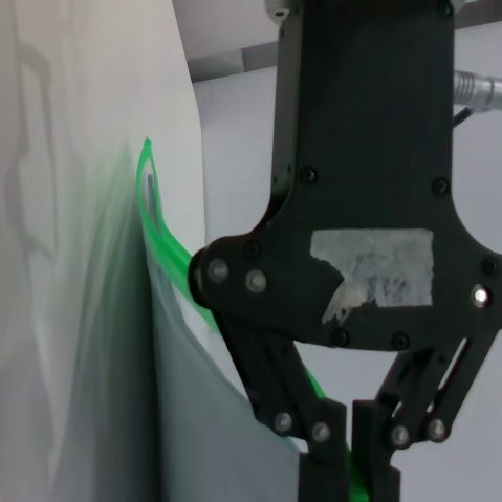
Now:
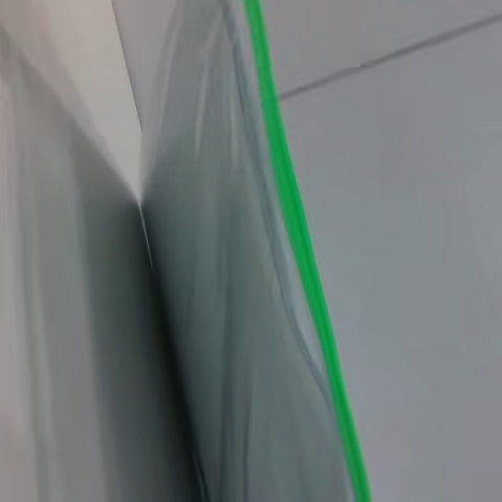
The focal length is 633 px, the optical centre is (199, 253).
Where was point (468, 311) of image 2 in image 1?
out of view
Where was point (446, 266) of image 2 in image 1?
out of view
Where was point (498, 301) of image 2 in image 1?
out of view
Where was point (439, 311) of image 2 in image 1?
out of view
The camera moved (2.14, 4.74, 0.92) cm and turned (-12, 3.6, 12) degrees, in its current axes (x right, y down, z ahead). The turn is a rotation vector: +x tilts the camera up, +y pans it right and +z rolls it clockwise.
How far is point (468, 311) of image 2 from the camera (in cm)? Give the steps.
Same point in image 1: out of view, so can't triangulate
Estimated depth ≈ 49.2 cm
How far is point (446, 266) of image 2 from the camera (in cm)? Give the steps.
Same point in image 1: out of view, so can't triangulate
Estimated depth ≈ 50.3 cm
